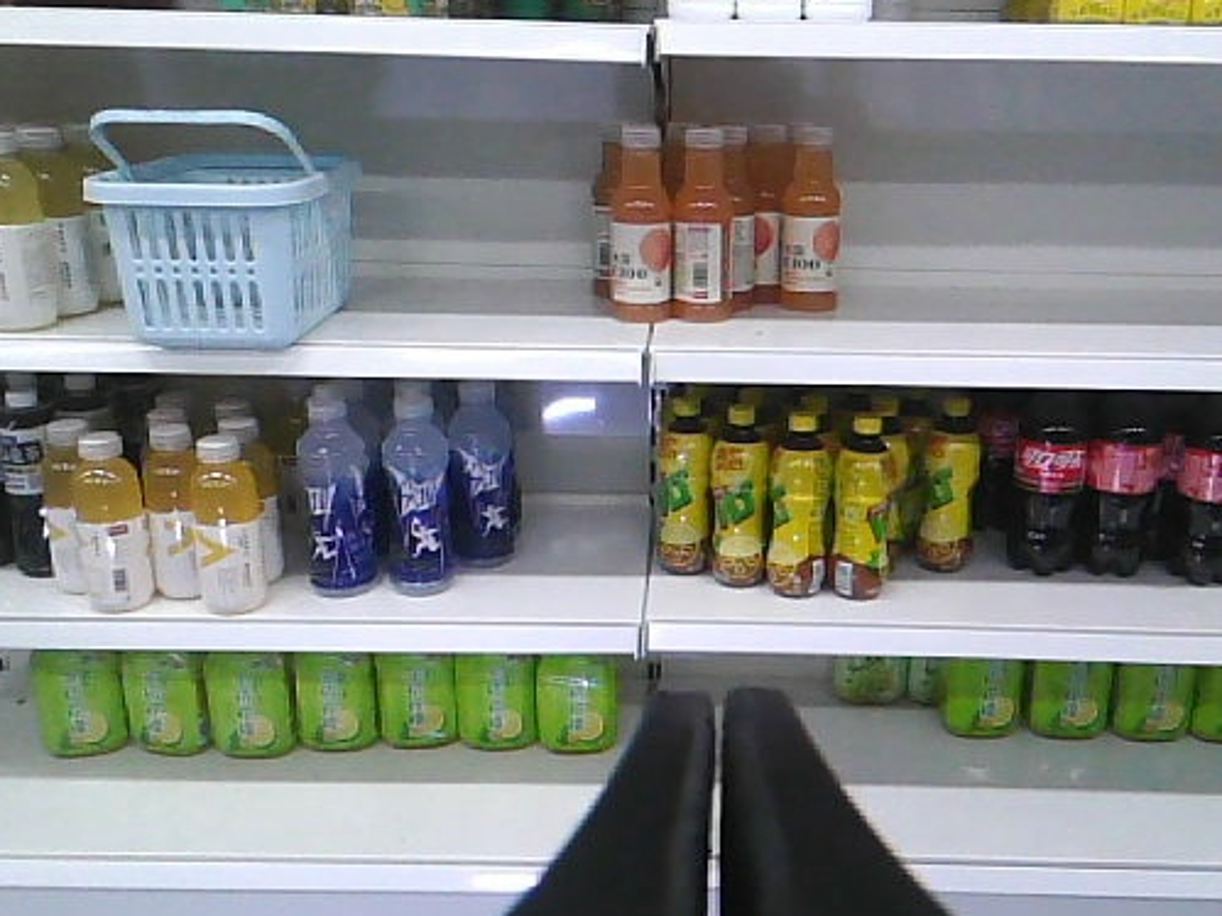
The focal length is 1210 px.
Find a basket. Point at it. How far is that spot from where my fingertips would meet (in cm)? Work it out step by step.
Where the fingertips would meet: pixel (712, 782), depth ≈ 12.0 cm
Basket: pixel (228, 243), depth ≈ 109.6 cm
Forward = object depth − fingertip depth = 109.6 − 12.0 = 97.6 cm
Right of the fingertips ≈ -43.2 cm
Down from the fingertips ≈ -24.1 cm
Total distance = √(forward² + right² + down²) = √(97.6² + (-43.2)² + (-24.1)²) = 109.4 cm
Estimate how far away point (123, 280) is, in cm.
110.7
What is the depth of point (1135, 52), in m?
1.076
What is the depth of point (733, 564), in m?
1.343
